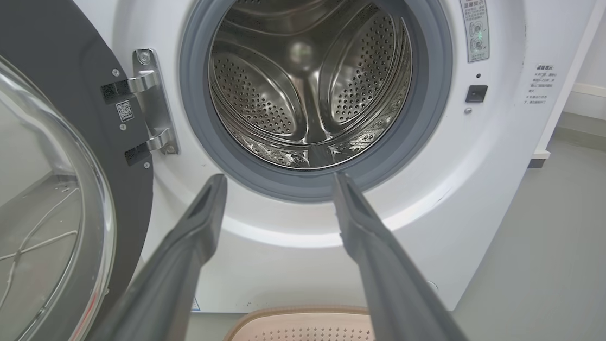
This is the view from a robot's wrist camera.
What margin of depth does the surface at (302, 245) have over the surface at (13, 67)?
[A] 9.3 centimeters
[B] 16.0 centimeters
[C] 27.5 centimeters
[D] 47.1 centimeters
-> C
Between the surface at (230, 225) and the surface at (114, 285), which is nearer the lens?
[A] the surface at (114, 285)
[B] the surface at (230, 225)
-> A
Which is nearest the camera out of the surface at (168, 10) and the surface at (569, 309)?
[A] the surface at (569, 309)
[B] the surface at (168, 10)
-> B
Can you estimate how far the surface at (381, 27) is from the surface at (230, 225)?
[A] 57.7 centimeters
[B] 104.3 centimeters
-> A
camera to the surface at (381, 27) distance pls
[A] 64.9 centimeters
[B] 32.7 centimeters
[C] 16.4 centimeters
-> A
How distant is the surface at (302, 245) from the surface at (114, 285)?
[A] 8.6 centimeters
[B] 15.2 centimeters
[C] 47.6 centimeters
[D] 26.9 centimeters
-> D
